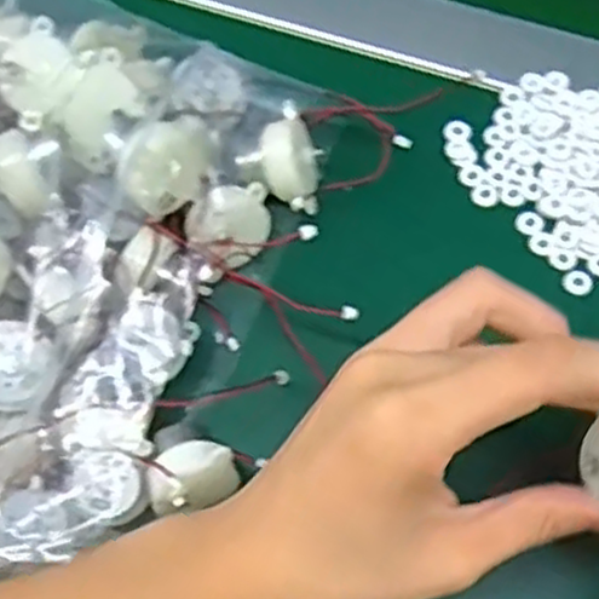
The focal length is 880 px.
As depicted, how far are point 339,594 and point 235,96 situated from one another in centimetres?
21.3

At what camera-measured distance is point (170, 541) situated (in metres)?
0.278

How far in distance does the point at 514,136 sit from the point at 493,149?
0.45 inches

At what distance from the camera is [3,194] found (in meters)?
0.337

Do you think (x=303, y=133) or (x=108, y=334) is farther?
(x=303, y=133)

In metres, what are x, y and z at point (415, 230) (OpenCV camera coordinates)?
(0.049, -0.029, 0.374)

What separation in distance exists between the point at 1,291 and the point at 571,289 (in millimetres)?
219

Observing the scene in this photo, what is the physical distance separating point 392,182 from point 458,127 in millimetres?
39

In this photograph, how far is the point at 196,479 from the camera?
0.993 ft

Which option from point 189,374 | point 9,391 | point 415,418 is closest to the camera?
point 415,418

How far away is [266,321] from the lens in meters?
0.360

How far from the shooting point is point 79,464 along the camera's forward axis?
0.301 meters

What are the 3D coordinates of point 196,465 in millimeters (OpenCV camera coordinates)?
(-36, 57, 302)

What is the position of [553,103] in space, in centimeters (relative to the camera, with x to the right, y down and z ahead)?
(11.1, -8.5, 38.9)

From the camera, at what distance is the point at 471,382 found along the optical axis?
22.8 centimetres

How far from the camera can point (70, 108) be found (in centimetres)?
33.5

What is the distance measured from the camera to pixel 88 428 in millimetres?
300

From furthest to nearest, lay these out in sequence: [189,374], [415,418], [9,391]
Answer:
[189,374]
[9,391]
[415,418]

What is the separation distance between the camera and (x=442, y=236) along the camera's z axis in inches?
14.67

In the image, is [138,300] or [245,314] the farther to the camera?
[245,314]

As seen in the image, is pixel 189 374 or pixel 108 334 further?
pixel 189 374

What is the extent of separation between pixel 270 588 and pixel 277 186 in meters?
0.167

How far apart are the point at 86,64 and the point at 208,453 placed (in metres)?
0.150
